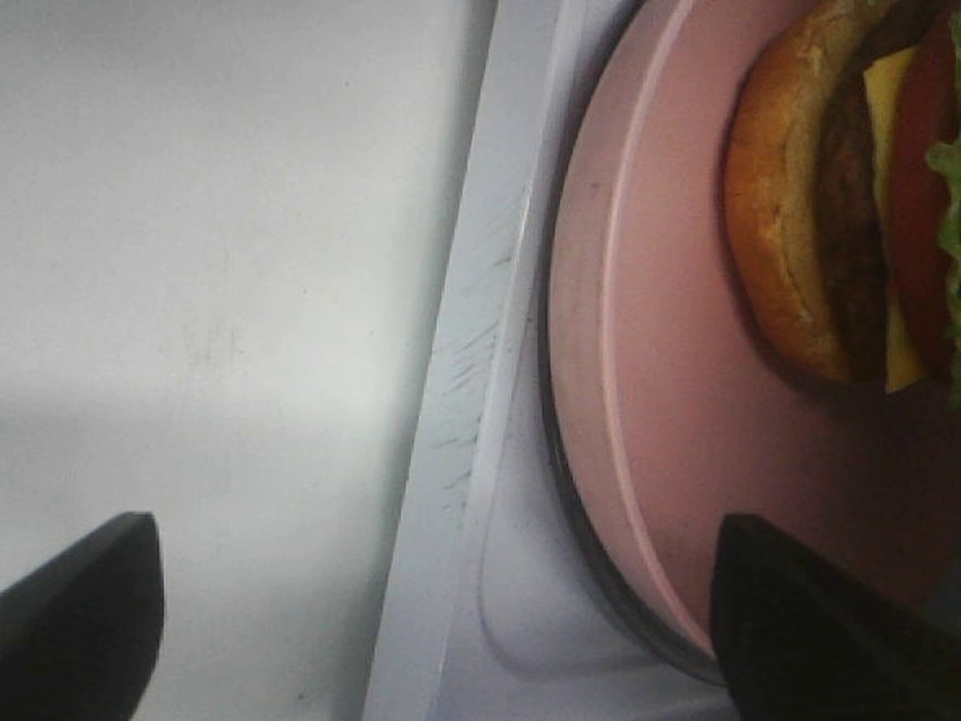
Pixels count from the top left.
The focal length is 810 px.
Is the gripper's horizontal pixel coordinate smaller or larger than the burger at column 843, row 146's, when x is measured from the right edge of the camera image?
larger
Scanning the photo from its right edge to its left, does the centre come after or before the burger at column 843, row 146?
after
